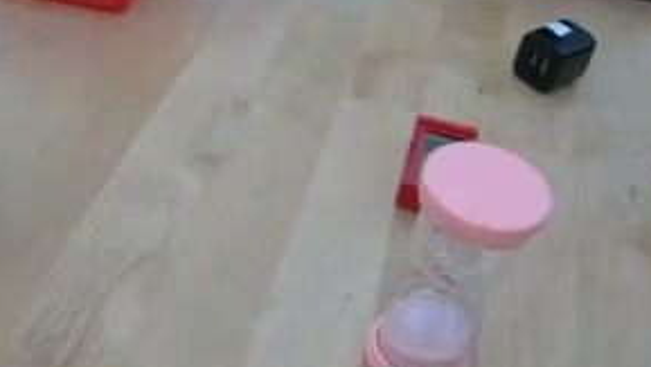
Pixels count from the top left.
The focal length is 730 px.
The picture puts the pink hourglass at pixel column 458, row 255 at a depth of 9.5 in.
The picture puts the spot at column 237, row 84 at a depth of 17.2 in.
The camera depth at the spot at column 113, row 12 is 18.6 in.
From the viewpoint of this photo, the spot at column 525, row 145 is 17.0 in away.
The spot at column 607, row 34 sits 21.6 in from the camera.
From where the picture was taken, the spot at column 537, row 84 is about 18.7 in away.
The spot at column 10, row 145 sits 14.5 in from the camera.
From the lens, the spot at column 323, row 341 is about 12.0 in away.
